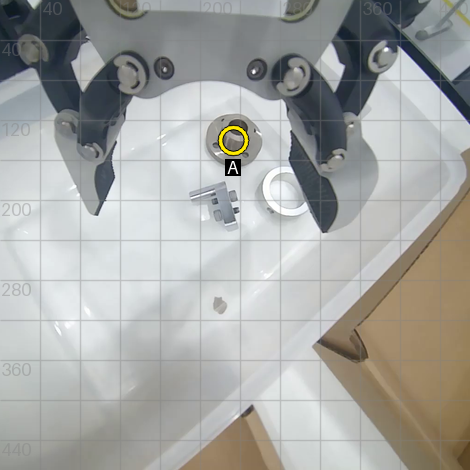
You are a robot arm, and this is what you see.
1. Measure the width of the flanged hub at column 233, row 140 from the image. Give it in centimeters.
5.3
